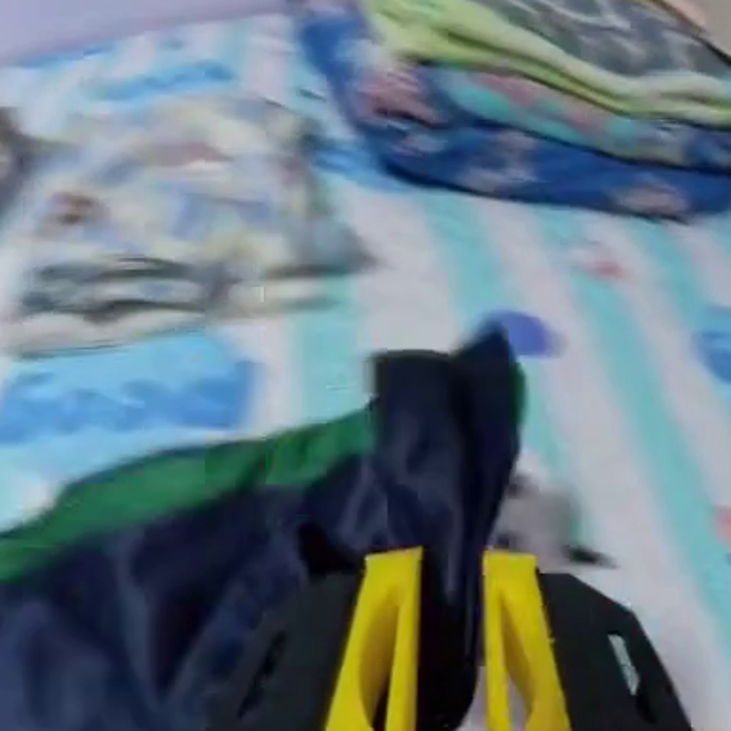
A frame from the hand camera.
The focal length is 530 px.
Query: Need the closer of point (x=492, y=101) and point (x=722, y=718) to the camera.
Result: point (x=722, y=718)
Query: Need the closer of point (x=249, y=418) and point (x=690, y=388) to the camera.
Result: point (x=249, y=418)
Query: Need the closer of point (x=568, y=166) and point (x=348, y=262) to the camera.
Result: point (x=348, y=262)
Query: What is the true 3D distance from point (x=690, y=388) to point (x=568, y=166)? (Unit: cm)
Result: 32 cm
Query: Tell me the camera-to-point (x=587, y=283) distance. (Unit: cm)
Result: 58 cm
